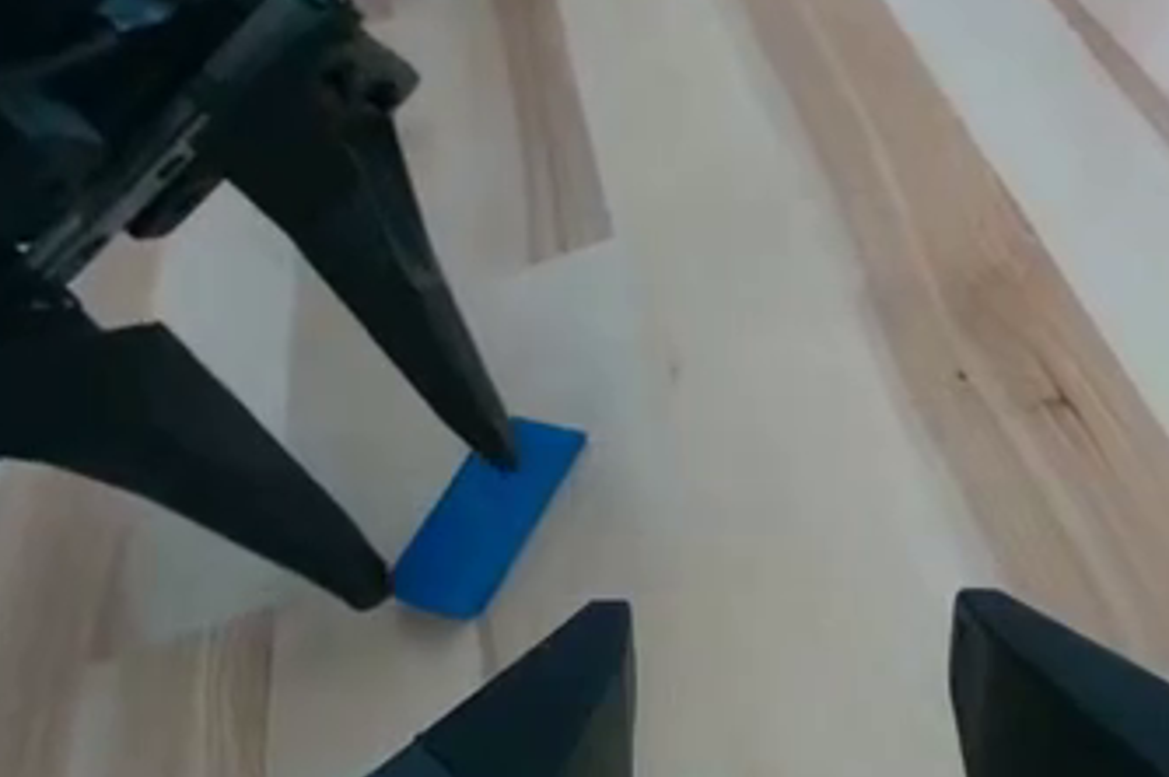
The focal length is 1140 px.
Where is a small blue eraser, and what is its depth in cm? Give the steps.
Position in the image: (491, 519)
Edge pixels: (426, 609), (545, 424)
Size in the image = sqrt((545 - 426)**2 + (609 - 424)**2) = 220 px
Real size ~ 4.7 cm
Distance = focal length * real size / size in the image = 1140 * 4.7 / 220 = 24.4 cm
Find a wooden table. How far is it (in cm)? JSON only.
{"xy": [1027, 334], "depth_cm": 22.9}
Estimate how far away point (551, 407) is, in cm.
25.1
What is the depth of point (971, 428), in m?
0.217
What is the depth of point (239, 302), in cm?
30.7
